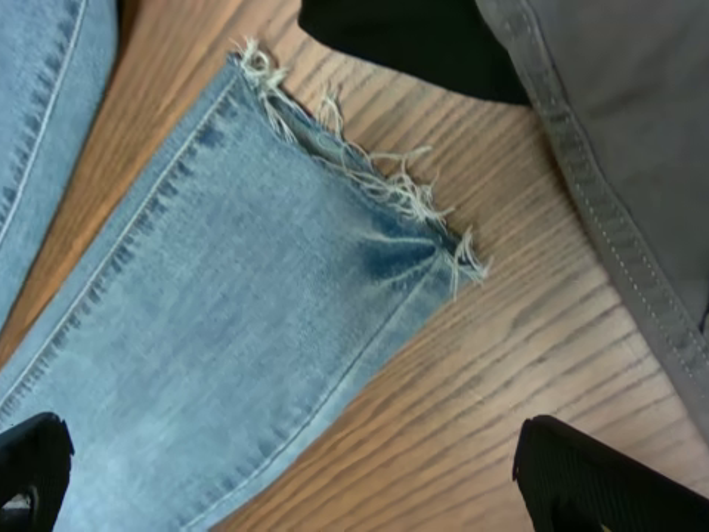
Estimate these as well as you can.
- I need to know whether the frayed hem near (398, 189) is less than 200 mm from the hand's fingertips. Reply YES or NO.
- YES
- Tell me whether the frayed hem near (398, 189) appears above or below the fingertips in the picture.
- above
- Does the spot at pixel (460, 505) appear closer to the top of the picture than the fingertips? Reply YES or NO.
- NO
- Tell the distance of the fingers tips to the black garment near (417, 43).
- roughly 131 mm
